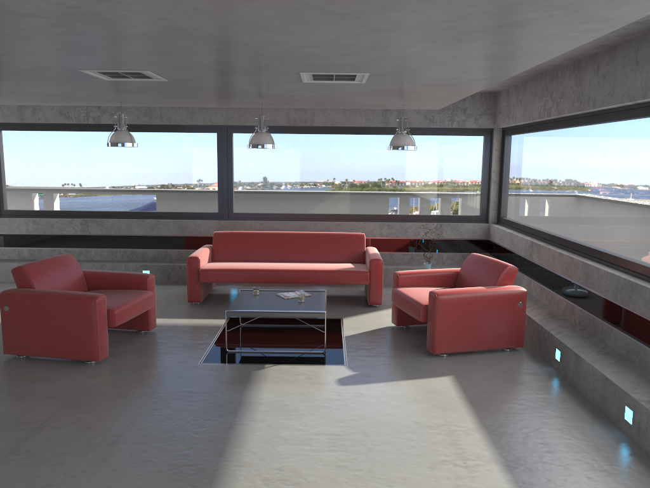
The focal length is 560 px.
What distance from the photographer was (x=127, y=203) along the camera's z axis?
9085 mm

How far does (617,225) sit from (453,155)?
12.7 feet

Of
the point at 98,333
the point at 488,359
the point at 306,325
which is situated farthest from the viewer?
the point at 306,325

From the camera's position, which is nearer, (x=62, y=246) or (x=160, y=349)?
(x=160, y=349)

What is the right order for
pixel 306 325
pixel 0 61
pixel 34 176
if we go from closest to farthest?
pixel 0 61
pixel 306 325
pixel 34 176

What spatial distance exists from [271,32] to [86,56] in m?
1.62

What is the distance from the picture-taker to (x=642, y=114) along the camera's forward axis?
16.0 feet

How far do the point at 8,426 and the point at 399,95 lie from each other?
4.72m

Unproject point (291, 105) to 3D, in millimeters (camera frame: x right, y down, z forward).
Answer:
(-438, -1814, 7397)

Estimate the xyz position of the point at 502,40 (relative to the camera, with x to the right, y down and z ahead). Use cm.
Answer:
(103, -118, 327)

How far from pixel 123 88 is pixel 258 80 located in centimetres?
163

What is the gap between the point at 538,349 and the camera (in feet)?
19.0

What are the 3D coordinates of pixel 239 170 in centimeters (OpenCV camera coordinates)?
(-137, -117, 900)

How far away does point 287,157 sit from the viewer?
8.97 meters

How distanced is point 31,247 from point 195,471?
690 centimetres

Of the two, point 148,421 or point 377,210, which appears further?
point 377,210

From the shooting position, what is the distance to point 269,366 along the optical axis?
535cm

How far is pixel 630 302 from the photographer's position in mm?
4772

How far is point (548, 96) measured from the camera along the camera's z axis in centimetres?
662

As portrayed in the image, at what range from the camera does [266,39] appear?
3.31 m

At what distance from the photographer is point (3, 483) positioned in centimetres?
338

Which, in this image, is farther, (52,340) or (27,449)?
(52,340)

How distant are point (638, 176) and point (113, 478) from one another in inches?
190
